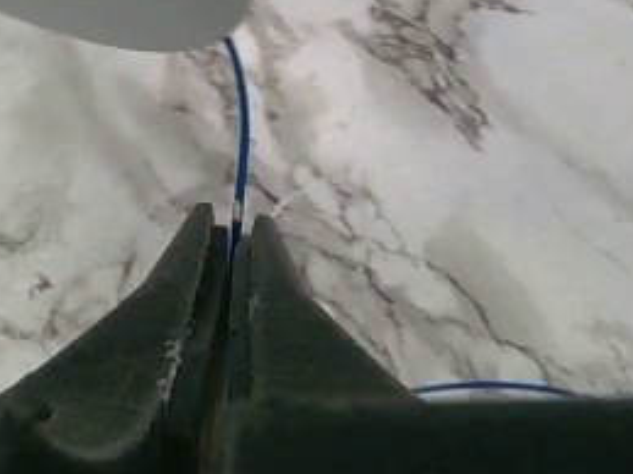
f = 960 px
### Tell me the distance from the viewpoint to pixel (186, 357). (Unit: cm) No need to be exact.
9 cm

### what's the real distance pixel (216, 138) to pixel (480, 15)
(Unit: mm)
112 mm

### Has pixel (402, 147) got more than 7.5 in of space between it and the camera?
yes

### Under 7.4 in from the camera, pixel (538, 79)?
no

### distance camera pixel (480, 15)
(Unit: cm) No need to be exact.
36 cm

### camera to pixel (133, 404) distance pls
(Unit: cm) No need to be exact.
8 cm

